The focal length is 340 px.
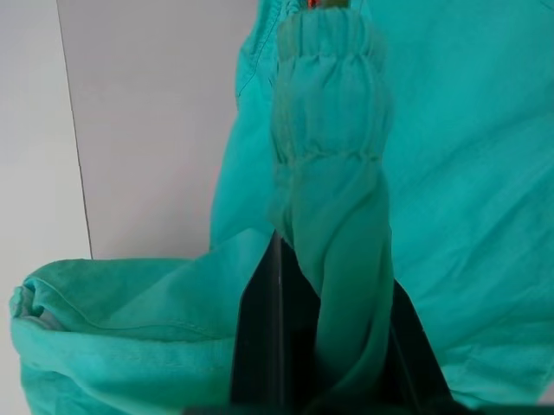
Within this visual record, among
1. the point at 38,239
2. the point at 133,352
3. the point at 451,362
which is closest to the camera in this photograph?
the point at 133,352

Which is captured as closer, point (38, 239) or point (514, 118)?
point (514, 118)

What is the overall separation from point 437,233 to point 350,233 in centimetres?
14.3

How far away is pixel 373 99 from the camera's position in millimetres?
63

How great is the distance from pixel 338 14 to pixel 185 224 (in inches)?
7.55

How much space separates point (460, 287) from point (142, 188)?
0.715ft

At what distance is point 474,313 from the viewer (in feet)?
0.567

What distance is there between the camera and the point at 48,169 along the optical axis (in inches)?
11.19

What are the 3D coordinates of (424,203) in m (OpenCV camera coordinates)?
(0.079, -0.002, 0.182)

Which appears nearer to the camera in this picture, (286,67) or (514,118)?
(286,67)

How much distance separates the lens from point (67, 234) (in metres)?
0.261

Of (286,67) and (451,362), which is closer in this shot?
(286,67)

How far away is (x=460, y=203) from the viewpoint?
0.597 ft

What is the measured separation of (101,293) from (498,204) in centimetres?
21.2

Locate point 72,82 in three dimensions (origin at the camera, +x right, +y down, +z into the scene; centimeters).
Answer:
(-18.4, -11.4, 30.5)

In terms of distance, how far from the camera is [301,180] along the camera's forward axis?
6.1cm

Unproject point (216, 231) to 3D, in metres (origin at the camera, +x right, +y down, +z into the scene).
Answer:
(-0.033, 0.013, 0.190)

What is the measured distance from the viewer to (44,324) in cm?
15.1

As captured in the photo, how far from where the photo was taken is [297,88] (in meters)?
0.064

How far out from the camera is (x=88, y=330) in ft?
0.503

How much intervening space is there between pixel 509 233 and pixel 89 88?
1.092ft

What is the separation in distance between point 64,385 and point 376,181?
0.521 ft

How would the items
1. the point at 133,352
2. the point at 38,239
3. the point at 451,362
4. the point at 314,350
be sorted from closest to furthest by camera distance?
the point at 314,350 < the point at 133,352 < the point at 451,362 < the point at 38,239
